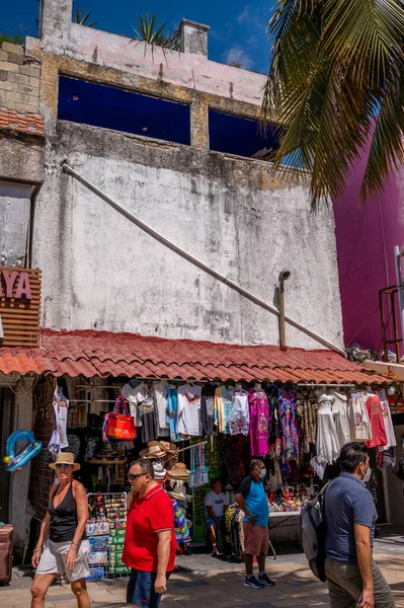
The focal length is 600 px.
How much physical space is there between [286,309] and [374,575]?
914cm

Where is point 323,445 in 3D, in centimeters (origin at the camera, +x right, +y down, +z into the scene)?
(215, 250, 1055)

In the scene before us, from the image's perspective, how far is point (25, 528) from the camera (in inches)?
395

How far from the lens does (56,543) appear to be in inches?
240

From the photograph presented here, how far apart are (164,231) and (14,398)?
4599mm

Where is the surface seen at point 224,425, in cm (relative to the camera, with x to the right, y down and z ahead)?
(38, 207, 1019)

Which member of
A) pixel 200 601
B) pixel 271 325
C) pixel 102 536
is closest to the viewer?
pixel 200 601

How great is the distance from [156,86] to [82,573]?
10.8 meters

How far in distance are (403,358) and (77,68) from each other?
31.9 ft

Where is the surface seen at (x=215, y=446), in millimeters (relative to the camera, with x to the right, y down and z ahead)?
(266, 2879, 12062)

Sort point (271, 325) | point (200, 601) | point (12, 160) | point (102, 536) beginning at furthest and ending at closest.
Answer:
point (271, 325)
point (12, 160)
point (102, 536)
point (200, 601)

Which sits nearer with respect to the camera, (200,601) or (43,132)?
(200,601)

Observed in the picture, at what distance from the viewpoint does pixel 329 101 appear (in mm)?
7746

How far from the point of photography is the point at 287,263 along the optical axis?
45.0 feet

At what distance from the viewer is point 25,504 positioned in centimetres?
1009

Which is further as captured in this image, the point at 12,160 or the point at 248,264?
the point at 248,264

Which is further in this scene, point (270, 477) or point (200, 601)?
point (270, 477)

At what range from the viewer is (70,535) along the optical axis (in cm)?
611

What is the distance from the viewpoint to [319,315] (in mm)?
13750

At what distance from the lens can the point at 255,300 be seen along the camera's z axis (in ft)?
43.0

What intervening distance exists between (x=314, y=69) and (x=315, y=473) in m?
8.05

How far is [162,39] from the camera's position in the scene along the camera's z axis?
16.9 metres

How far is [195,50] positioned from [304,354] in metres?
7.80
